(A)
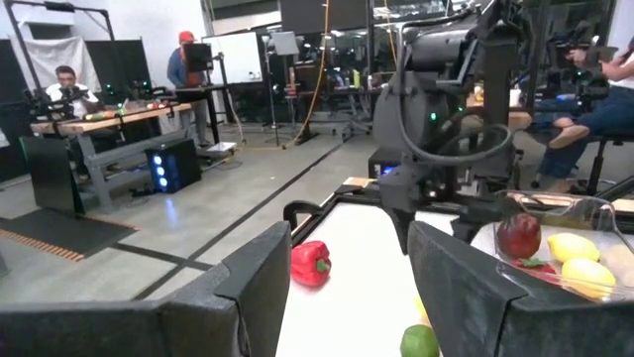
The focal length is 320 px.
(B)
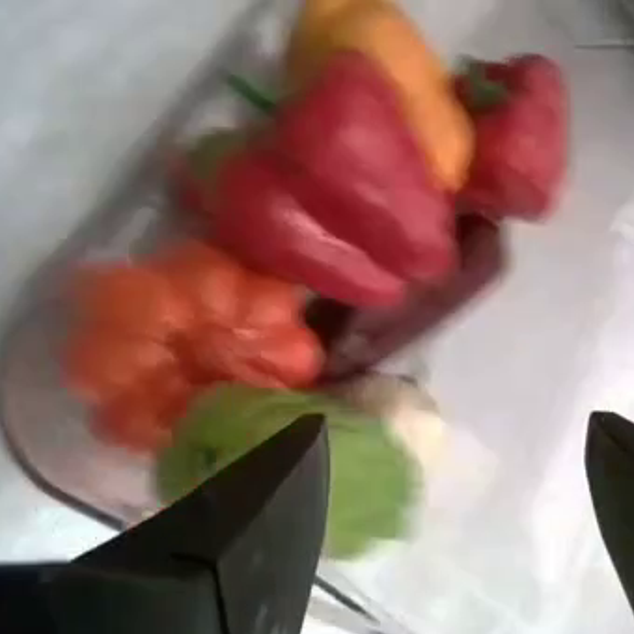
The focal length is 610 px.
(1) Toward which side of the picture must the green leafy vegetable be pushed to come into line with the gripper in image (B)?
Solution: right
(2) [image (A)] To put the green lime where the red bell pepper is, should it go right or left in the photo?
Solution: left
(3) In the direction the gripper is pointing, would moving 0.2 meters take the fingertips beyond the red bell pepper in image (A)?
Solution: no
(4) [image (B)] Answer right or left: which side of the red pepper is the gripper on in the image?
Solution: left
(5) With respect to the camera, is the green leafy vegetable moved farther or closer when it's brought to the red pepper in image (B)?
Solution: farther
